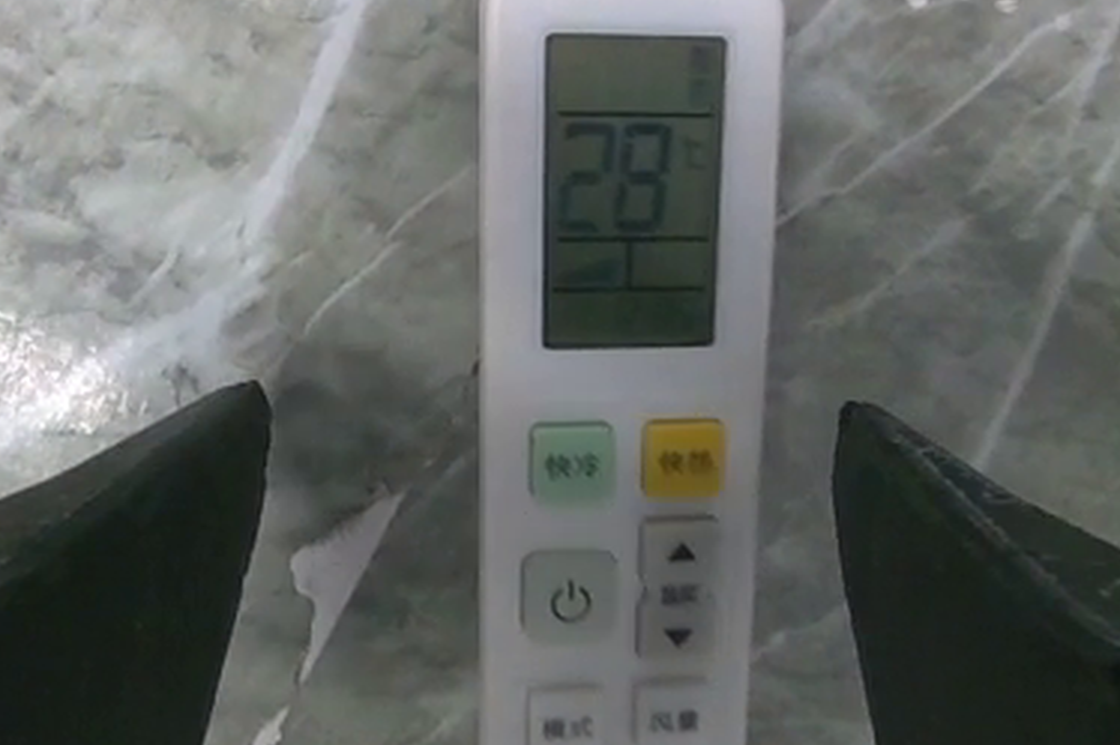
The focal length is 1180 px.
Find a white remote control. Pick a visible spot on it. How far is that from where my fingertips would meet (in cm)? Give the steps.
Where the fingertips would meet: at (548, 422), depth ≈ 14.9 cm
White remote control: at (630, 79), depth ≈ 13.6 cm
Ahead = object depth - fingertip depth = 13.6 - 14.9 = -1.3 cm
Right of the fingertips ≈ 1.0 cm
Down from the fingertips ≈ -4.1 cm
Total distance = sqrt(ahead^2 + right^2 + down^2) = sqrt((-1.3)^2 + 1.0^2 + (-4.1)^2) = 4.4 cm
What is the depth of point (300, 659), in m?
0.17
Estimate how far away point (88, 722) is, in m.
0.10
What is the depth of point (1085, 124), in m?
0.17
